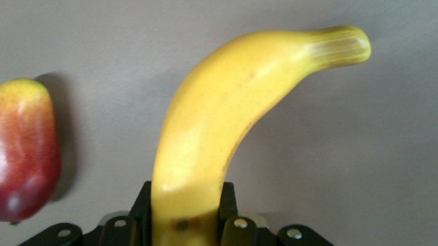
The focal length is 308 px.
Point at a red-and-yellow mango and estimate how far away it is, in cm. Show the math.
Location: (15, 150)
Opposite edges: (8, 82), (21, 220)
Apparent span = √((21 − 8)² + (220 − 82)²) = 139 px
Real span ≈ 11.3 cm
Depth = focal length × real span ÷ apparent span = 308 × 11.3 ÷ 139 = 25.0 cm
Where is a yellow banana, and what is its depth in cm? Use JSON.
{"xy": [220, 114], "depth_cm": 12.2}
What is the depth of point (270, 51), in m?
0.125
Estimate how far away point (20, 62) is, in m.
0.277
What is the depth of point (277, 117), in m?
0.255
